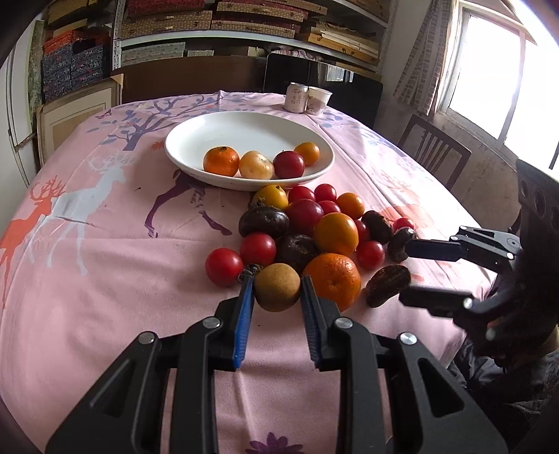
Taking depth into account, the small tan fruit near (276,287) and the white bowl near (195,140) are 30.5 cm apart.
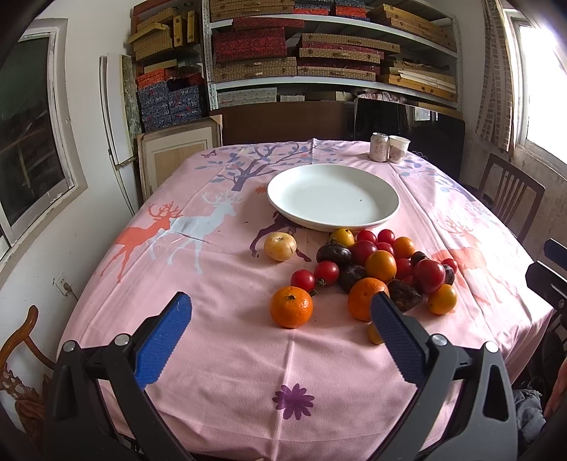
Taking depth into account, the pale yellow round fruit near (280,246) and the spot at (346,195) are 22.5 cm apart.
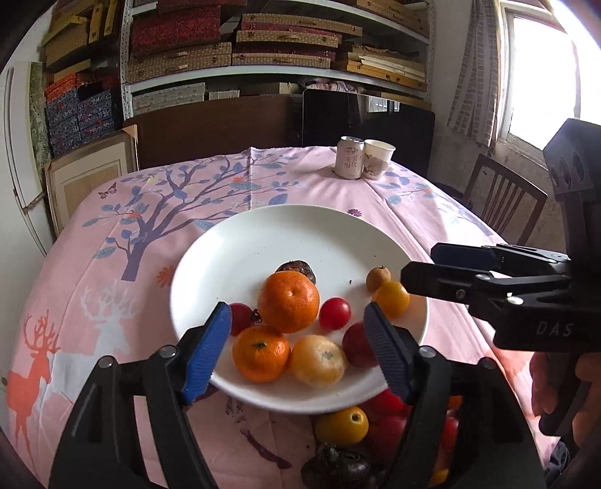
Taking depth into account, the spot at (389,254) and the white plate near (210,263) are 21.2 cm apart.
